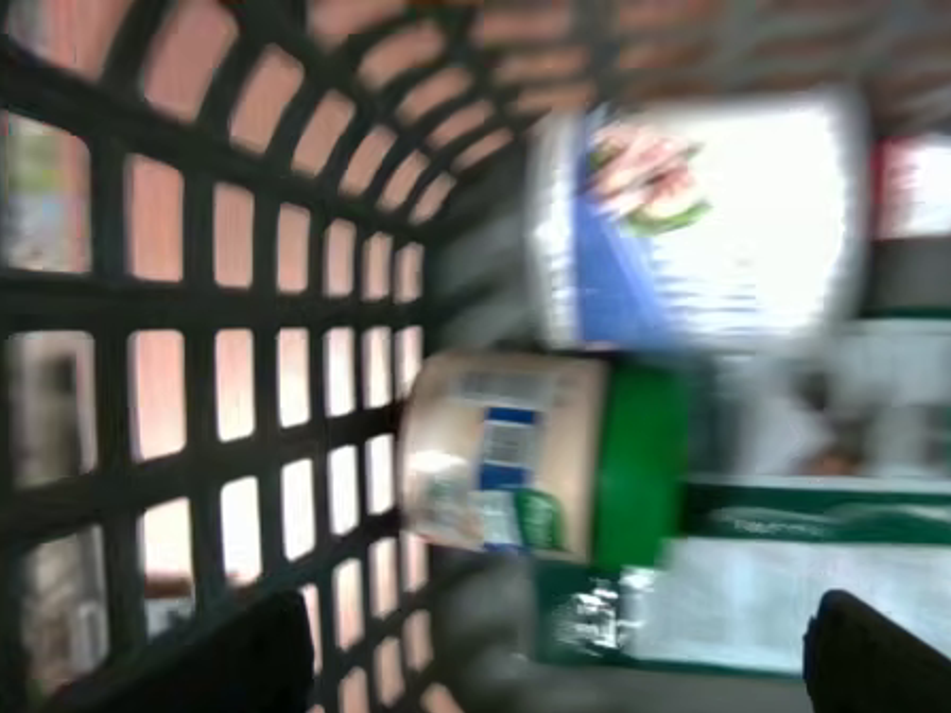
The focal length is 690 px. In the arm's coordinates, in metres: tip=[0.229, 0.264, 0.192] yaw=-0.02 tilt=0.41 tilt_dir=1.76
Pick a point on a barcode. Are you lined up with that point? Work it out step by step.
Barcode: at (489, 389)
Where the gripper would land: (584, 481)
Error right in the image ≈ -0.030 m
Error up in the image ≈ 0.025 m
Image right, in the arm's axes = (cos(yaw), sin(yaw)) = (cos(-0.02), sin(-0.02)) = (1.000, -0.020)
Image up, in the arm's axes = (-sin(yaw), cos(yaw)) = (0.020, 1.000)
Move = error right × image right + error up × image up = -0.030 × (1.000, -0.020) + 0.025 × (0.020, 1.000) = (-0.029, 0.026) m
Goal = tip + move = (0.229, 0.264) + (-0.029, 0.026) = (0.200, 0.290) m
Distance to move = √((-0.029)² + 0.026²) = 0.039 m
Lined up (within 0.02 m)? 0.039 ≥ 0.02, so no
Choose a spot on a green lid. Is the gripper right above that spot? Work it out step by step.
Green lid: at (644, 442)
Where the gripper would land: (584, 481)
Error right in the image ≈ 0.017 m
Error up in the image ≈ 0.011 m
Image right, in the arm's axes = (cos(yaw), sin(yaw)) = (cos(-0.02), sin(-0.02)) = (1.000, -0.020)
Image up, in the arm's axes = (-sin(yaw), cos(yaw)) = (0.020, 1.000)
Move = error right × image right + error up × image up = 0.017 × (1.000, -0.020) + 0.011 × (0.020, 1.000) = (0.017, 0.011) m
Goal = tip + move = (0.229, 0.264) + (0.017, 0.011) = (0.246, 0.275) m
Distance to move = √(0.017² + 0.011²) = 0.02025 m
Lined up (within 0.02 m)? 0.02025 ≥ 0.02, so no
